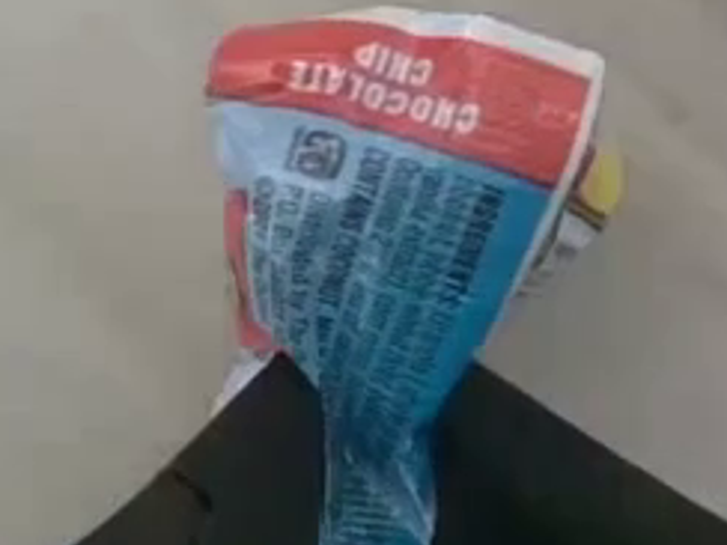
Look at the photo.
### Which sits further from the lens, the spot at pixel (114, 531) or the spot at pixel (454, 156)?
the spot at pixel (454, 156)

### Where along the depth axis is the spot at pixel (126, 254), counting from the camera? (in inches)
6.1 in

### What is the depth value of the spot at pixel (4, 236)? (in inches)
6.2 in

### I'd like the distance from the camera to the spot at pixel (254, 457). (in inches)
3.0 in

